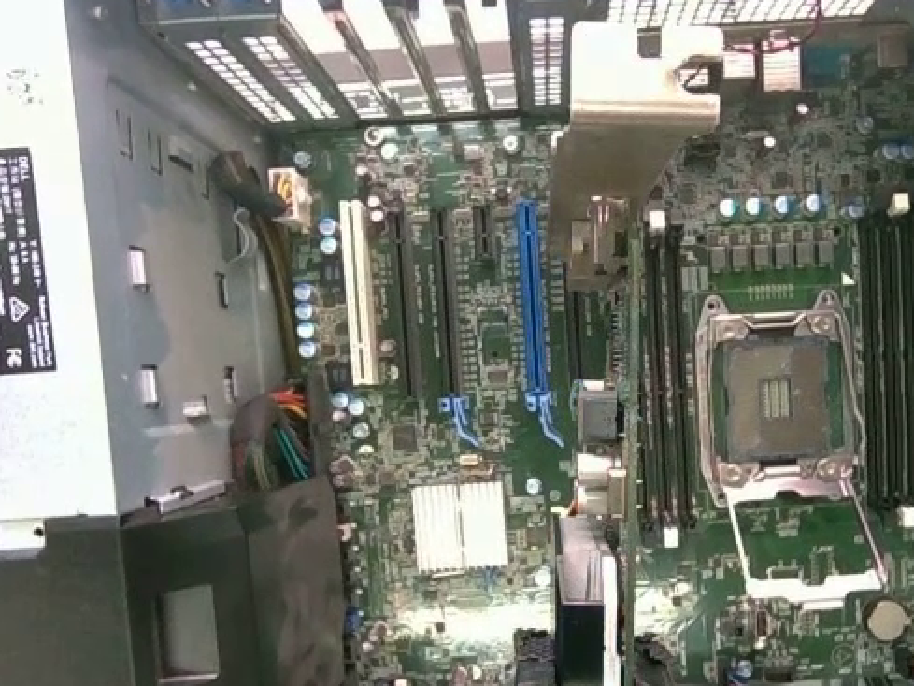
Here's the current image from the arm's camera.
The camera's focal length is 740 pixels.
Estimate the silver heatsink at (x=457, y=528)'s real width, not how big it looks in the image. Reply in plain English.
4.5 cm, roughly.
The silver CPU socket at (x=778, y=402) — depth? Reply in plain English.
It's about 35.9 cm away.
